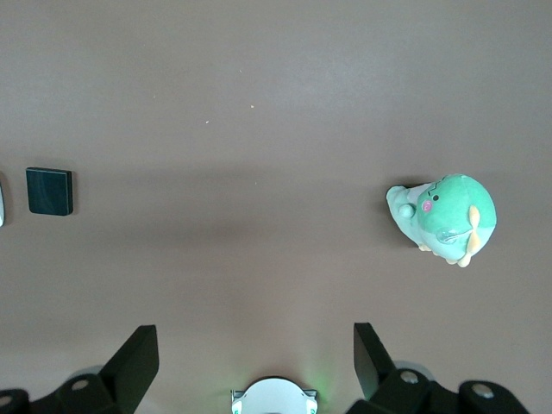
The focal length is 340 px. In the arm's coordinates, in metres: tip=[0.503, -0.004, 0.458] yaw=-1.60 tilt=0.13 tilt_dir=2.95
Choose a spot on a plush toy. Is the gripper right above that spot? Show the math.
Plush toy: at (447, 216)
Where the gripper would land: (274, 179)
Offset right in the image ~ 0.240 m
Offset up in the image ~ -0.025 m
Image right, in the arm's axes = (cos(yaw), sin(yaw)) = (cos(-1.60), sin(-1.60)) = (-0.029, -1.000)
Image up, in the arm's axes = (-sin(yaw), cos(yaw)) = (1.000, -0.029)
Move = offset right * image right + offset up * image up = 0.240 * (-0.029, -1.000) + (-0.025) * (1.000, -0.029) = (-0.032, -0.239) m
New position = tip + move = (0.503, -0.004) + (-0.032, -0.239) = (0.471, -0.243) m
Distance to move = sqrt((-0.032)**2 + (-0.239)**2) = 0.241 m
Lined up (within 0.02 m)? 0.241 >= 0.02, so no
